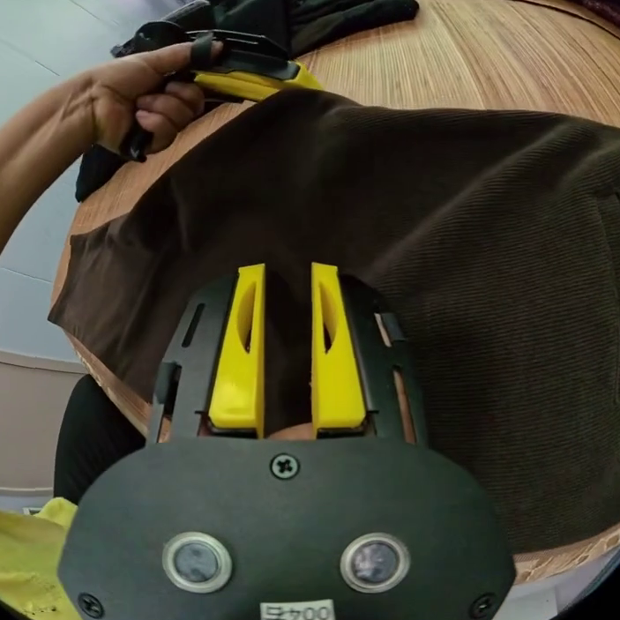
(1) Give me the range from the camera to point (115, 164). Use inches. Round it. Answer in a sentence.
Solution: The z-distance from the camera to point (115, 164) is 19 inches.
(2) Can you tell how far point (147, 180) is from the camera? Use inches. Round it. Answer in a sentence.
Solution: The distance from the camera to point (147, 180) is 15 inches.
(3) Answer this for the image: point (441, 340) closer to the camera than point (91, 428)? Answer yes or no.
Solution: Yes
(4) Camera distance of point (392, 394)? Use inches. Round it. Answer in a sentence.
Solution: The camera is separated from point (392, 394) by 3 inches.
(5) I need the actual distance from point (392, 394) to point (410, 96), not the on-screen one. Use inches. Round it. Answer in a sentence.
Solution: A straight line from point (392, 394) to point (410, 96) would be 11 inches long.
